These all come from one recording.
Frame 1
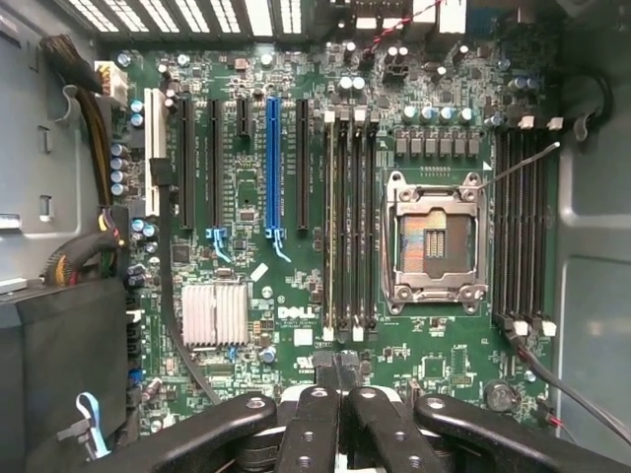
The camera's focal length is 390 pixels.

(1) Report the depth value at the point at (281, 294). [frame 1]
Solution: About 28.2 centimeters.
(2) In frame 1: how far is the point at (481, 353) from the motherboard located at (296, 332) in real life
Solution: About 13.9 centimeters.
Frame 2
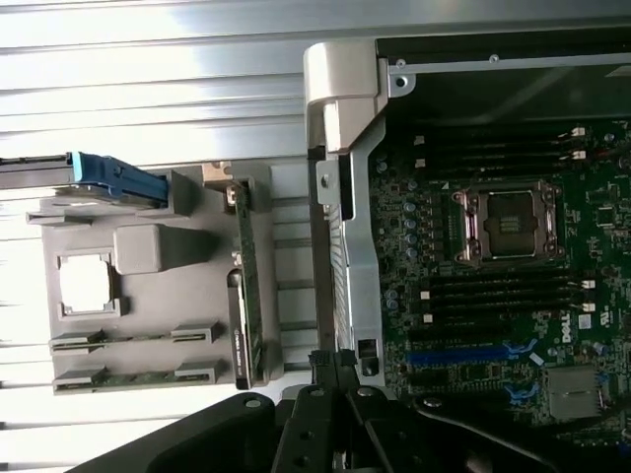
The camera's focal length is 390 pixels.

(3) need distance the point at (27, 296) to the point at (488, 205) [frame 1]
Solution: About 28.4 centimeters.
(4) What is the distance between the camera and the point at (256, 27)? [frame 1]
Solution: About 25.7 centimeters.
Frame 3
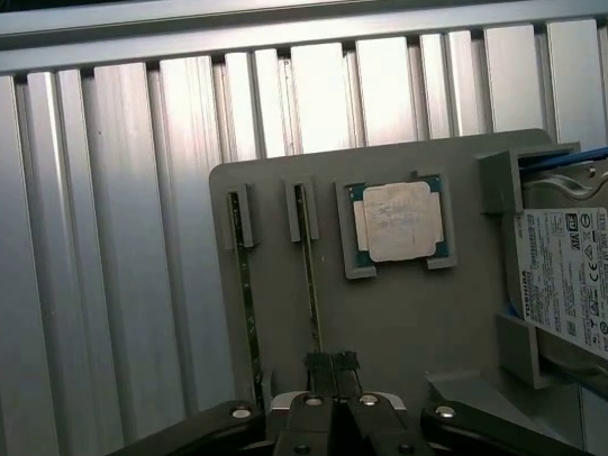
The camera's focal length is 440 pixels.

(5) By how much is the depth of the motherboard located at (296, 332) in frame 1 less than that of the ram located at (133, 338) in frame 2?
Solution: 7.1 centimeters.
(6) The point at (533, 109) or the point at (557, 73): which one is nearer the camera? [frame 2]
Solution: The point at (557, 73).
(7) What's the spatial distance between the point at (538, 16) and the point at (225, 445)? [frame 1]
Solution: About 31.8 centimeters.
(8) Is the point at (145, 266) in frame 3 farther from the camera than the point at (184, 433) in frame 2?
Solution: Yes.
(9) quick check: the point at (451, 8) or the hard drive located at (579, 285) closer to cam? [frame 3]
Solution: The hard drive located at (579, 285).
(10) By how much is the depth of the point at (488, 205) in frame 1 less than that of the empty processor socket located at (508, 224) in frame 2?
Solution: 7.1 centimeters.
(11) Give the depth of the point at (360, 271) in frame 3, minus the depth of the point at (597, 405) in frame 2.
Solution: -10.2 centimeters.
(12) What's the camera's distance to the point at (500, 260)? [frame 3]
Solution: About 26.2 centimeters.
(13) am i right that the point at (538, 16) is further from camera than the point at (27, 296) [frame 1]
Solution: Yes.
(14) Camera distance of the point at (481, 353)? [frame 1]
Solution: About 28.8 centimeters.
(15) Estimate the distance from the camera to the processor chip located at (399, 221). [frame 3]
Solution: About 24.8 centimeters.
